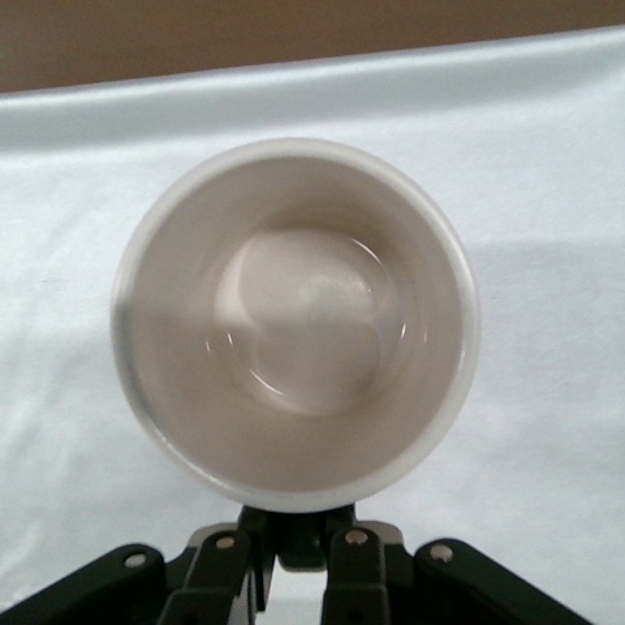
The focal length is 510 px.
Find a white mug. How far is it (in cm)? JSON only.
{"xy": [294, 319], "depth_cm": 20.3}
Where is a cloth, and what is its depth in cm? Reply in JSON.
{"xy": [543, 139], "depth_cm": 28.6}
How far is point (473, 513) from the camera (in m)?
0.29
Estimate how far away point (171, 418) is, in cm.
13.8
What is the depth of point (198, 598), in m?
0.09
